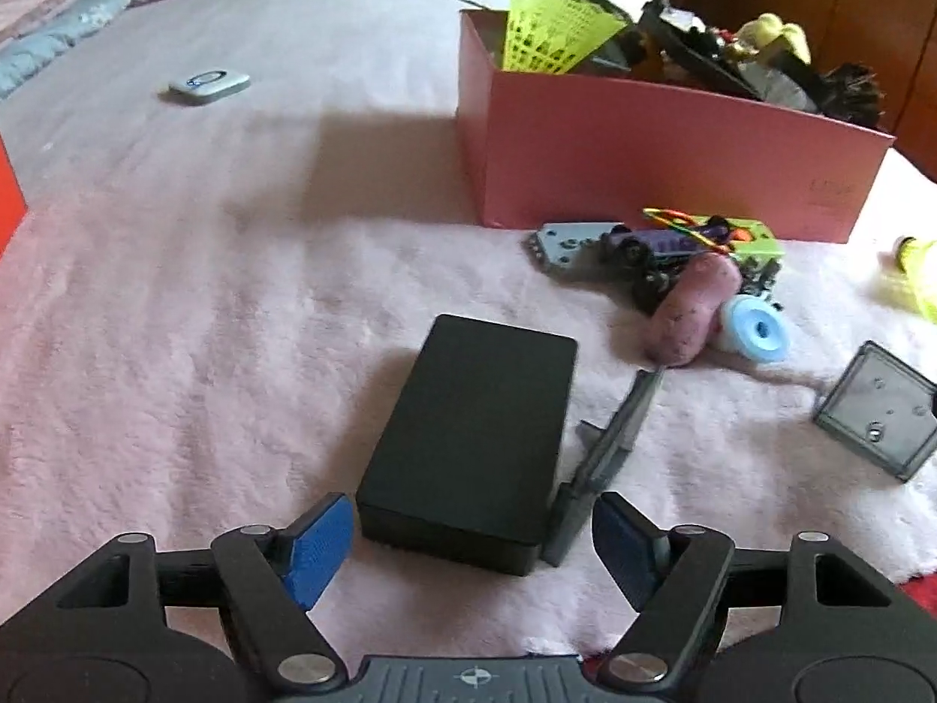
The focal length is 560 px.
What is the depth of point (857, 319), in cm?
28.2
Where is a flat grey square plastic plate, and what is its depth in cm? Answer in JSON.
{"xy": [878, 410], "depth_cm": 20.8}
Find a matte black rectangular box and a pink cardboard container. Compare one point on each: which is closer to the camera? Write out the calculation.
Matte black rectangular box: pixel (474, 442), depth: about 18.2 cm
Pink cardboard container: pixel (671, 169), depth: about 29.0 cm
Compare the depths: 18.2 < 29.0
Answer: matte black rectangular box
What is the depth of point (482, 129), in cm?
28.3
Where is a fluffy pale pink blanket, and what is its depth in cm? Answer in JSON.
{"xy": [198, 321], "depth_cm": 24.5}
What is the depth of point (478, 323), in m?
0.220
